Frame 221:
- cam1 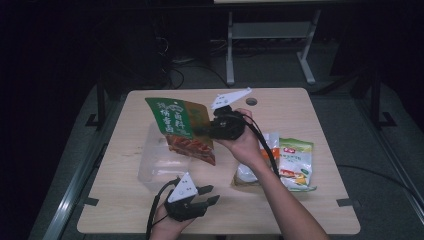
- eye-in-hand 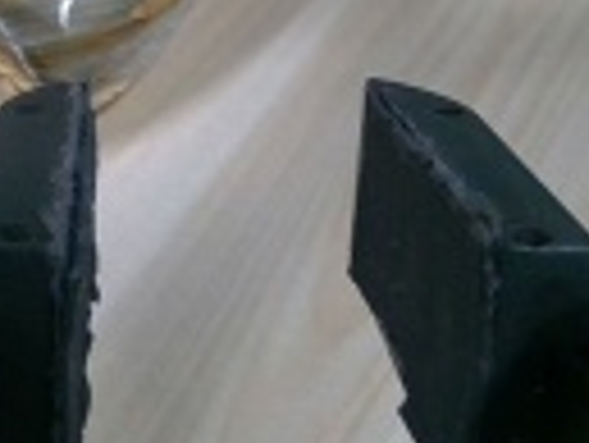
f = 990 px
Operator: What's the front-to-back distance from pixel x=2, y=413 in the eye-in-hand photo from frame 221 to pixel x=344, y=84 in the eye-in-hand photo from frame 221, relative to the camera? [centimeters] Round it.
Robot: 16cm
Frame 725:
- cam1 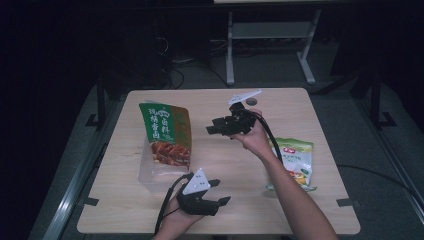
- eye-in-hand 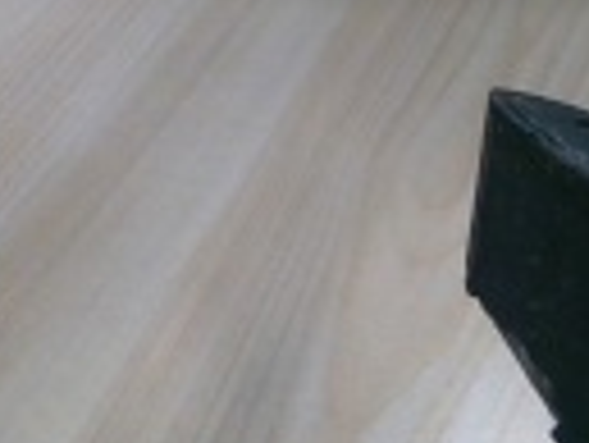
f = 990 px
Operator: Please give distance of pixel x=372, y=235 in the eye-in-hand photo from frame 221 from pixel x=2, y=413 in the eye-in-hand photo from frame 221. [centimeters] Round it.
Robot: 5cm
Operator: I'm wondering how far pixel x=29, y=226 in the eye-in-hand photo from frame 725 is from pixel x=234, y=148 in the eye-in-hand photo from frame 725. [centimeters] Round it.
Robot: 5cm
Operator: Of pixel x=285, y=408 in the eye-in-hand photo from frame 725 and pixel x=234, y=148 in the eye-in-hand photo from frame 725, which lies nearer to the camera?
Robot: pixel x=285, y=408 in the eye-in-hand photo from frame 725
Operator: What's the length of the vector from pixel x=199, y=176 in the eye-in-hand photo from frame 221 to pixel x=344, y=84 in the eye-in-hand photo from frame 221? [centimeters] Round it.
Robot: 5cm
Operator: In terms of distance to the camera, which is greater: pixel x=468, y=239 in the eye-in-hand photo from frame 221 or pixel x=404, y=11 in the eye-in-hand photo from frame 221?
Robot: pixel x=404, y=11 in the eye-in-hand photo from frame 221
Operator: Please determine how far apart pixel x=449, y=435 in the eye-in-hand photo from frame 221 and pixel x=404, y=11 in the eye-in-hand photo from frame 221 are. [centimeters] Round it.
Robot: 19cm
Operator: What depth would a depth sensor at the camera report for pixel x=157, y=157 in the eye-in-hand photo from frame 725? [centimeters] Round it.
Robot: 20cm
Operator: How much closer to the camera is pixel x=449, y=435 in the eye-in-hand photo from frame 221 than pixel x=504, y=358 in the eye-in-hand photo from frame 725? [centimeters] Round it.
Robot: 10cm
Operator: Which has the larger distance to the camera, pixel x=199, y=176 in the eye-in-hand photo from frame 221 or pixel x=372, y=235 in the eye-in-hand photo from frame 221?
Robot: pixel x=199, y=176 in the eye-in-hand photo from frame 221
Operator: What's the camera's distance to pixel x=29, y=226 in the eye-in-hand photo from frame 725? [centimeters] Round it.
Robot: 18cm
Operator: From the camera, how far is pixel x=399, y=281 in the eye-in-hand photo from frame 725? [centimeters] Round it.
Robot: 19cm
